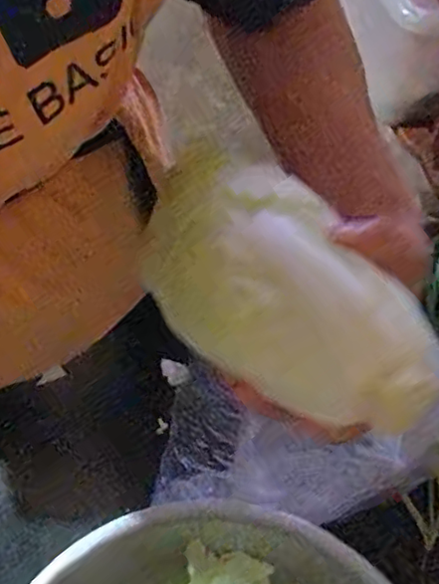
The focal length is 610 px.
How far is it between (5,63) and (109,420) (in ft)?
1.474

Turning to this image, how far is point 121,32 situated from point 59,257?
6.22 inches

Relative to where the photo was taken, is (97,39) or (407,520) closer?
(97,39)

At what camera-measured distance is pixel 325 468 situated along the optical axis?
56.2 centimetres

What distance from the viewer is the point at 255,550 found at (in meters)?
0.515

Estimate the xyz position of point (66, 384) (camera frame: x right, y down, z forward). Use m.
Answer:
(-0.167, 0.101, 0.654)

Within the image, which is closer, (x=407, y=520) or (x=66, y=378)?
(x=407, y=520)

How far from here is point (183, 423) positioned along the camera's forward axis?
619mm

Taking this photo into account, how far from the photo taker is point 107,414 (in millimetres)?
638

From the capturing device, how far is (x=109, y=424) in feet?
2.082

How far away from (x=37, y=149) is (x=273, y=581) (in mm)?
408

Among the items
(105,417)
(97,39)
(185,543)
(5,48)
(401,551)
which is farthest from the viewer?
(105,417)

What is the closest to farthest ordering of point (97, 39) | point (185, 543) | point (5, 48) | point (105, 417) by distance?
point (5, 48), point (97, 39), point (185, 543), point (105, 417)

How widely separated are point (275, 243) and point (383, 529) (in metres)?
0.415

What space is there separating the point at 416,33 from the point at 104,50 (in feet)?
3.345

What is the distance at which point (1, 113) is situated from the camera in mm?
266

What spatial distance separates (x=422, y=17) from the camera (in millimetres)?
1137

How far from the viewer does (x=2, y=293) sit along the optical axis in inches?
15.44

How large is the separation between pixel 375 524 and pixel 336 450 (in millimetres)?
98

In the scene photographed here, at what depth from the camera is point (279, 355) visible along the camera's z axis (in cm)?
26.4

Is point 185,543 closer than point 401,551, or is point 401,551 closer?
point 185,543

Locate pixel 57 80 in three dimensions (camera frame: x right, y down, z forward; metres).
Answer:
(-0.070, -0.091, 0.271)

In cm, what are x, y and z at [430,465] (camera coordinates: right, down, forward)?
(20.4, 16.9, 59.2)
